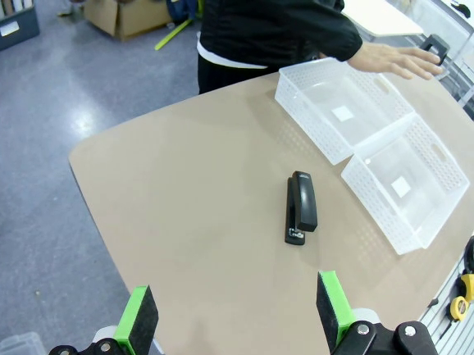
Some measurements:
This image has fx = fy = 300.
How long is the black stapler from one end to the other? Report lengths in meters. Just the number.
=> 0.118
I'd like the distance from the camera to the black stapler. Report lengths in meters. Just the number.
=> 0.425
